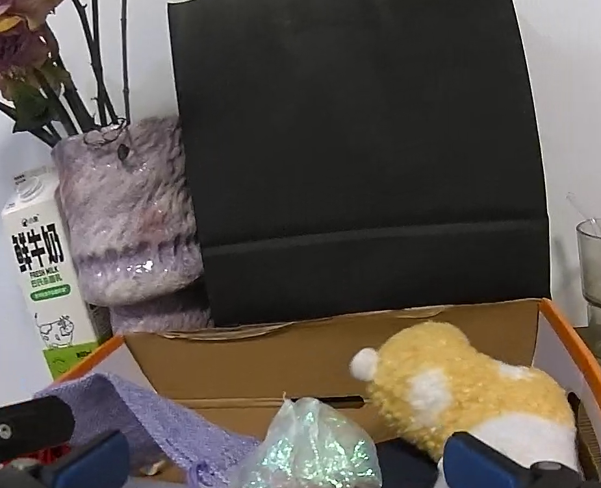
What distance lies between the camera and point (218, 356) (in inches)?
14.26

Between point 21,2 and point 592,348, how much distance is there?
1.656 feet

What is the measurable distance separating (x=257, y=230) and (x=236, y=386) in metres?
0.123

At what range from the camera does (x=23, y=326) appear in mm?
607

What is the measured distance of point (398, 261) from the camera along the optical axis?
33.3 centimetres

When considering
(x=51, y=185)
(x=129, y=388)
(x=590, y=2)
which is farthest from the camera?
(x=51, y=185)

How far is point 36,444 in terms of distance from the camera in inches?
5.59

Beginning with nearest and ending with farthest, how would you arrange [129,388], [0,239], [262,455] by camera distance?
[262,455]
[129,388]
[0,239]

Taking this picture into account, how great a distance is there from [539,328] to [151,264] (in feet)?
0.975

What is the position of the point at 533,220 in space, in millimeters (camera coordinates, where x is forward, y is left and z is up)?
(292, -153, 20)

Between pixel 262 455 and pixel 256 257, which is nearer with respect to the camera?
pixel 262 455

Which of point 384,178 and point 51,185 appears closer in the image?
point 384,178

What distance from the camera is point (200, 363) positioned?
1.205 feet

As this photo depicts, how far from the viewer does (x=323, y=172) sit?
0.339 metres

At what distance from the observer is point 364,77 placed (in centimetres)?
31.8

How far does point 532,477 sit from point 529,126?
25.1 cm

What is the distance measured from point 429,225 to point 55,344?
383mm

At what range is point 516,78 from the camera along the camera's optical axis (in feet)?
0.897

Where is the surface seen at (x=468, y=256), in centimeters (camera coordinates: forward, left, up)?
(31.5, -11.3, -0.6)

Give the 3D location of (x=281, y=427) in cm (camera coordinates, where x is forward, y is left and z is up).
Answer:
(19.6, 0.8, -7.8)

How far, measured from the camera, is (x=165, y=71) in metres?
0.458

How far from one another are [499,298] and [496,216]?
0.188 ft

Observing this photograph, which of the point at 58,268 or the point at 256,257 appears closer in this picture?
the point at 256,257
